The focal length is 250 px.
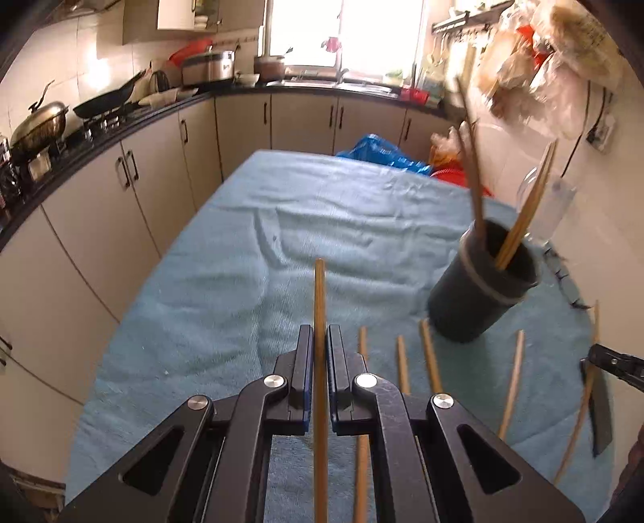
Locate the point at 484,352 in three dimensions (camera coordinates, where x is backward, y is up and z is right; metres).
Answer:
(-0.207, -0.088, 0.172)

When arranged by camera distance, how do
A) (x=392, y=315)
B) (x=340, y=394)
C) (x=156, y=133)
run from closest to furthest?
(x=340, y=394)
(x=392, y=315)
(x=156, y=133)

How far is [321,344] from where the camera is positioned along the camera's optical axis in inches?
4.66

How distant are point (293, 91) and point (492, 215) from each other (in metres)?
1.18

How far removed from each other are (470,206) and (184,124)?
4.069 feet

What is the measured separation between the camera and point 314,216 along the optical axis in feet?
1.09

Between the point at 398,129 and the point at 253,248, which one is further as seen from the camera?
the point at 398,129

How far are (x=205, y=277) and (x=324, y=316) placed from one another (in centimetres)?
16.6

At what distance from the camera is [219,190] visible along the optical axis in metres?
0.36

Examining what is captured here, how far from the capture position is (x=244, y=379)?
177 millimetres

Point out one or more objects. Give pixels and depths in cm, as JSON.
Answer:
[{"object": "wooden chopstick", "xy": [319, 297], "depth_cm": 13.7}, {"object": "dark utensil holder", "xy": [481, 295], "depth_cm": 16.8}, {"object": "blue cloth", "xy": [322, 217], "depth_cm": 33.0}]

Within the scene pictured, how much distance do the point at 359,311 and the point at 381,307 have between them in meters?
0.02

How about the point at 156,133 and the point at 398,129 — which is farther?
the point at 398,129

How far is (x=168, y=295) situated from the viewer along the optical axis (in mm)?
219

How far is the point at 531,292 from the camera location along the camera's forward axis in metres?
0.27

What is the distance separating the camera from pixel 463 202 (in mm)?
424

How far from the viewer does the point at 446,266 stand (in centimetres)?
29.0

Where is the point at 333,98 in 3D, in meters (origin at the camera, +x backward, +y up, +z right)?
(-1.087, 0.897, 0.070)
